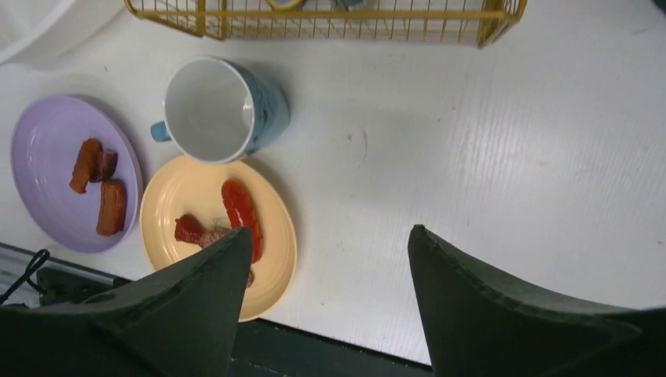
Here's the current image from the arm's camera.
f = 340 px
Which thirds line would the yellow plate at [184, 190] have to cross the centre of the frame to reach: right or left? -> right
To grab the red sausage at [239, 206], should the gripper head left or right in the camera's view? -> left
